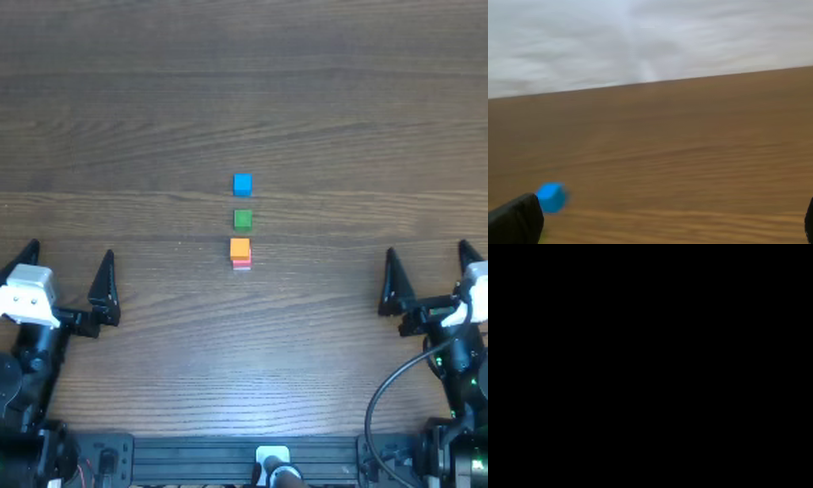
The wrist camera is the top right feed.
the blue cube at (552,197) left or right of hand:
Left
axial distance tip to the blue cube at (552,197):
7.4 inches
